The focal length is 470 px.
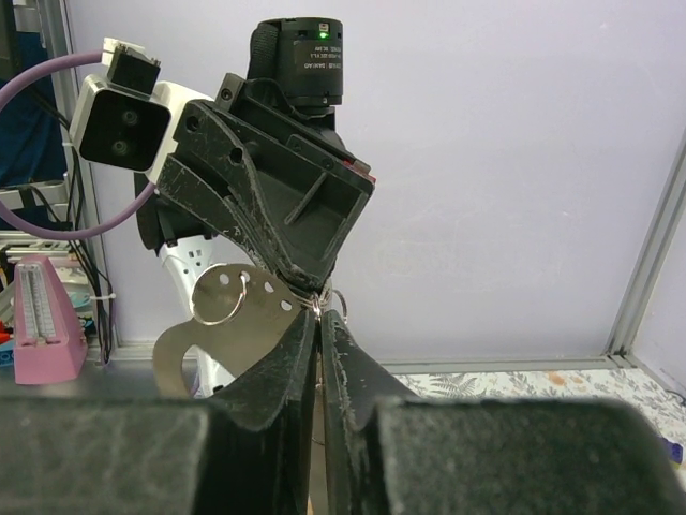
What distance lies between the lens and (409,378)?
0.828 metres

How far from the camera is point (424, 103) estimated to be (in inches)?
29.43

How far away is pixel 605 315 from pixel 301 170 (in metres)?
0.934

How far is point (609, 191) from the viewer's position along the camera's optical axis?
85.0 cm

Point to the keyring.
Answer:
(336,304)

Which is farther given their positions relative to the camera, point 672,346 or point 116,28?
point 672,346

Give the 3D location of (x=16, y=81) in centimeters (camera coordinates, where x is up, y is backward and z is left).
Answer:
(10.3, -25.9, 19.0)

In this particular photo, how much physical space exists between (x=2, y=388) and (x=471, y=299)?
82.7 cm

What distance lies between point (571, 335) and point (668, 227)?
0.268 metres

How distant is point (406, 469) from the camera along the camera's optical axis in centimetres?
3.6

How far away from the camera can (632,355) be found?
3.150 ft

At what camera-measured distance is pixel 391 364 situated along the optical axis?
35.17 inches

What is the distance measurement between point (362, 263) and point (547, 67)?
0.436 metres

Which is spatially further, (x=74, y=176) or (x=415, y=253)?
(x=415, y=253)

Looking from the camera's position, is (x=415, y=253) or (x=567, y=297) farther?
(x=567, y=297)

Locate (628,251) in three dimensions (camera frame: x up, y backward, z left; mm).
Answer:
(11, -907, -545)

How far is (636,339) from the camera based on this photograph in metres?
0.959

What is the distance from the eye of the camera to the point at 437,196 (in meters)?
0.814

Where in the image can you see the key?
(232, 322)
